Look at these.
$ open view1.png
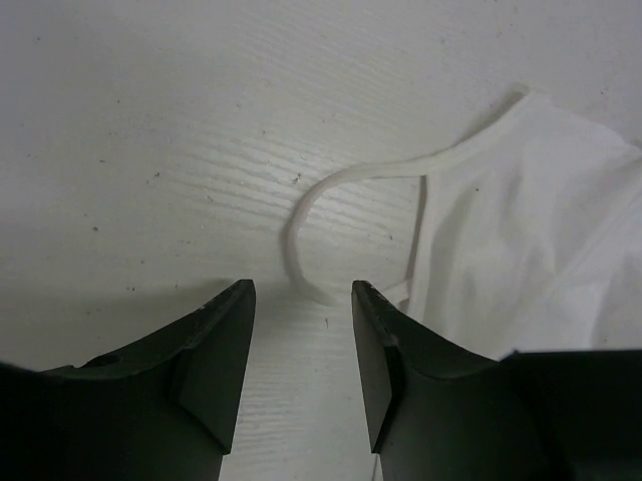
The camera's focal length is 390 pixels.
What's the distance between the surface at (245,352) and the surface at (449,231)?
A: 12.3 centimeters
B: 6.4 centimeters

A: 12.3 centimeters

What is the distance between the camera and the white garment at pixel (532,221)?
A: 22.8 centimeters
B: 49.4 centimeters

A: 22.8 centimeters

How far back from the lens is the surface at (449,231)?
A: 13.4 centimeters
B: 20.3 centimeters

B: 20.3 centimeters

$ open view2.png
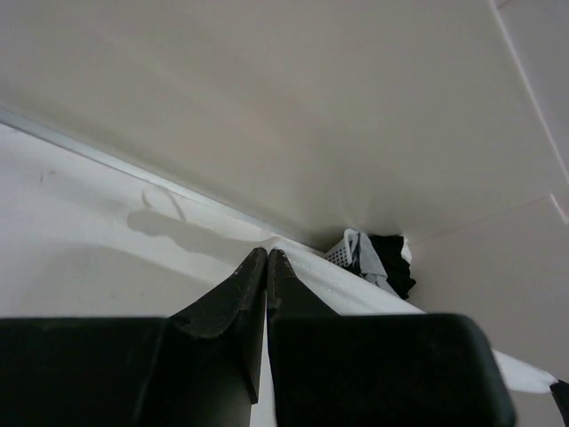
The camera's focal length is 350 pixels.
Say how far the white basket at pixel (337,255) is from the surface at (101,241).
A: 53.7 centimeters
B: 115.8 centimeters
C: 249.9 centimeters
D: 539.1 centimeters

A: 53.7 centimeters

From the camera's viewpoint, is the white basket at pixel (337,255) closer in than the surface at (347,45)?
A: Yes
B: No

B: No

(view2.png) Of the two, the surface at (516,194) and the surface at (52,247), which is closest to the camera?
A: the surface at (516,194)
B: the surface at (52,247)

B: the surface at (52,247)

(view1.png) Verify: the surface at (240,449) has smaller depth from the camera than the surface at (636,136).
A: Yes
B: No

A: Yes

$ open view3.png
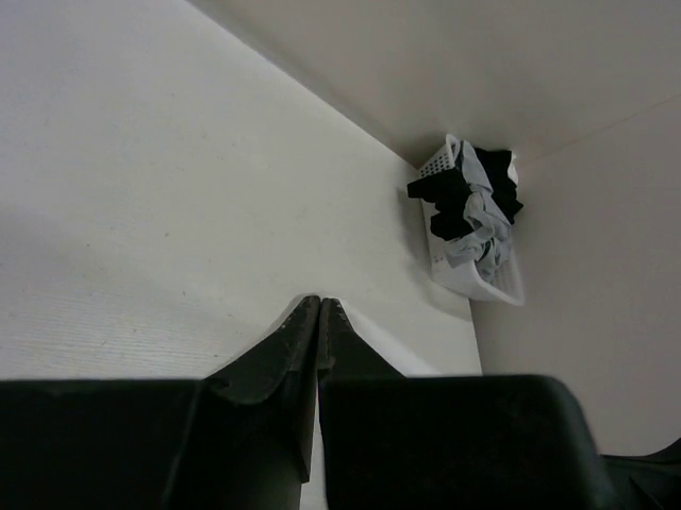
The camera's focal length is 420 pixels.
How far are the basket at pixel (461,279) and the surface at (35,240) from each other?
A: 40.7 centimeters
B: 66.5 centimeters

B: 66.5 centimeters

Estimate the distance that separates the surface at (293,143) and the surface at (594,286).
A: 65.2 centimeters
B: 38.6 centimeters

A: 65.2 centimeters

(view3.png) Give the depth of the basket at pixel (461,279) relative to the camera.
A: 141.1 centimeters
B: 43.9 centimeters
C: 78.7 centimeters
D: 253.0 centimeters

C: 78.7 centimeters

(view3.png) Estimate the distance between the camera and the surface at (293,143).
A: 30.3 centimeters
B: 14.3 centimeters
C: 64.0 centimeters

C: 64.0 centimeters

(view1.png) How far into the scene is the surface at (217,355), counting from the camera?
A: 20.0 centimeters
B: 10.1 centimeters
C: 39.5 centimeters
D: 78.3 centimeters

B: 10.1 centimeters

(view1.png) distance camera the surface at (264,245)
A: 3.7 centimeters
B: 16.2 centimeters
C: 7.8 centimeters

B: 16.2 centimeters

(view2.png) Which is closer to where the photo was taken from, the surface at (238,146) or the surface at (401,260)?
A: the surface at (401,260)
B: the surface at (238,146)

B: the surface at (238,146)

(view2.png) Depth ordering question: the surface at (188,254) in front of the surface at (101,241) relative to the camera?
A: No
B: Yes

A: No

